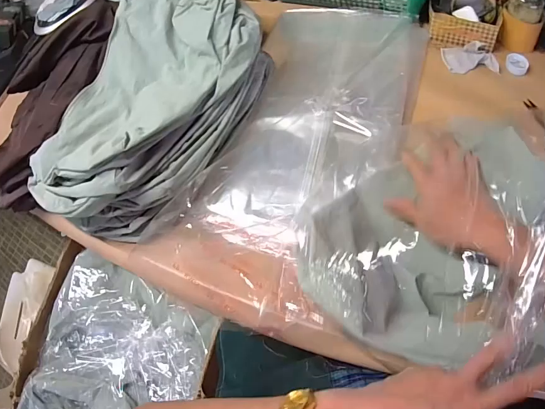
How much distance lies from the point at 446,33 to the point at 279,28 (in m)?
0.30

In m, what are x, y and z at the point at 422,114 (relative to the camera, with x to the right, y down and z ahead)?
(0.215, -0.131, 0.519)

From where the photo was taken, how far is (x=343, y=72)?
563 millimetres

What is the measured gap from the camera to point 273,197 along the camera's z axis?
48.6 cm

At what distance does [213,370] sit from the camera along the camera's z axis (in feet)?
1.77

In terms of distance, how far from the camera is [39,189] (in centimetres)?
49.5

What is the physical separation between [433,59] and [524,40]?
18.2 cm

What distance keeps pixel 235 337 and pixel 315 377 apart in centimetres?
14.7

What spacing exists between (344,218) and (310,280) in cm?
8.5

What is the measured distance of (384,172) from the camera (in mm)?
456

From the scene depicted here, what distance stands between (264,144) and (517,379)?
41.4cm

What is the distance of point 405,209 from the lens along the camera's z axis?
412 mm

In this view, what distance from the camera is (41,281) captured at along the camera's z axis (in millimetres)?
932

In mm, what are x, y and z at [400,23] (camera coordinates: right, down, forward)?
(213, -317, 593)

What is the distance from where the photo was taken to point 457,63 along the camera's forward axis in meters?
0.55

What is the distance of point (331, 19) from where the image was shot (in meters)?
0.64

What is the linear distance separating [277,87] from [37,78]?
0.47 meters

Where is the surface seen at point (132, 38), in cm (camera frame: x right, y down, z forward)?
(-22.7, -25.3, 53.6)
